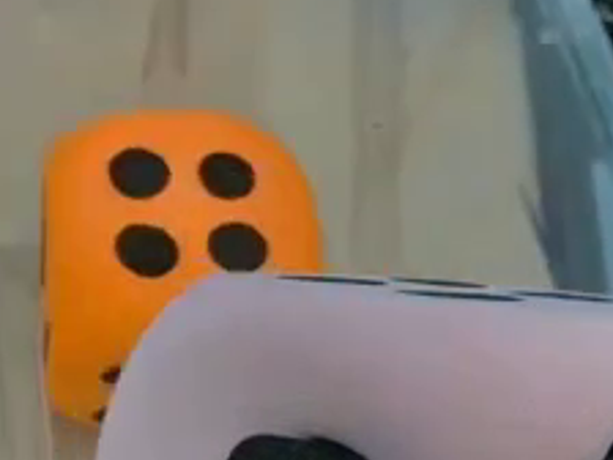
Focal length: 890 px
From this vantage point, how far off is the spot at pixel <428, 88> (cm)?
approximately 43.9 centimeters
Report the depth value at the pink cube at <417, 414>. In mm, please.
approximately 94 millimeters
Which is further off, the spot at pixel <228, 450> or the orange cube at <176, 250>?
the orange cube at <176, 250>
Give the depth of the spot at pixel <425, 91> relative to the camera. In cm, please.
approximately 43.7 centimeters
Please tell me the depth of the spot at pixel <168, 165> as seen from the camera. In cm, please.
approximately 26.1 centimeters
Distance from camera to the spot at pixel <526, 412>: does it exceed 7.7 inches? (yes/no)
no
